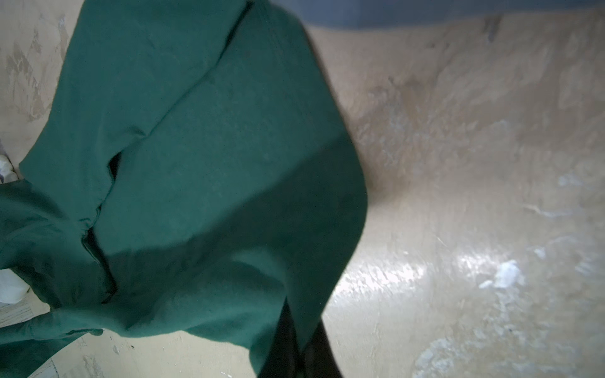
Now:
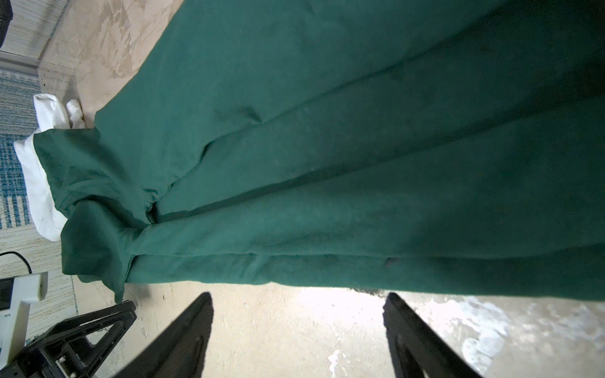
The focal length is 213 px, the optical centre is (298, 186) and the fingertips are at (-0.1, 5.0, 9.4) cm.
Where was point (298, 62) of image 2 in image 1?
[155, 84]
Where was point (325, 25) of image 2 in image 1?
[162, 55]
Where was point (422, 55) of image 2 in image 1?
[218, 63]
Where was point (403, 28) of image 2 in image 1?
[202, 48]
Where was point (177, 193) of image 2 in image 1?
[105, 214]
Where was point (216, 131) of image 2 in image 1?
[111, 151]
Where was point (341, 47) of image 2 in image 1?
[176, 68]
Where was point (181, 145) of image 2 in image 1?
[96, 171]
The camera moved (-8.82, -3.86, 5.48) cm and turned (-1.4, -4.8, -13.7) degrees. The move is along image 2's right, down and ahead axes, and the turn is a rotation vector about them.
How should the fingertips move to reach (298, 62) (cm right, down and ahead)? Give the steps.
Match in image 1: (155, 84)
Lens distortion: small
Corrected for the turn = (155, 84) rotated by (1.4, 4.8, 13.7) degrees = (205, 54)
Disparity in x = 205 − 298 = -93 px
Pixels from centre = 205 − 298 = -93 px
Depth = (focal length × move right − pixels from centre × move ahead) ÷ disparity = (213 × (-8.82) − (-93) × 5.48) ÷ (-93) = (-1878.66 − (-509.64)) ÷ (-93) = -1369.02 ÷ (-93) = 14.7 cm
Right of the camera ≈ 0.0 cm
Down from the camera ≈ -8.0 cm
Offset = (right, down, depth) − fingertips = (0.0, -8.0, 14.7) − (-0.1, 5.0, 9.4) = (0.1, -13.0, 5.3) cm
Between the fingers? no
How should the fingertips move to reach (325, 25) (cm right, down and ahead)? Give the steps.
Match in image 1: (162, 55)
Lens distortion: small
Corrected for the turn = (162, 55) rotated by (1.4, 4.8, 13.7) degrees = (218, 28)
Disparity in x = 218 − 325 = -107 px
Pixels from centre = 218 − 298 = -80 px
Depth = (focal length × move right − pixels from centre × move ahead) ÷ disparity = (213 × (-8.82) − (-80) × 5.48) ÷ (-107) = (-1878.66 − (-438.4)) ÷ (-107) = -1440.26 ÷ (-107) = 13.5 cm
Right of the camera ≈ 1.7 cm
Down from the camera ≈ -9.6 cm
Offset = (right, down, depth) − fingertips = (1.7, -9.6, 13.5) − (-0.1, 5.0, 9.4) = (1.8, -14.6, 4.1) cm
Between the fingers? no
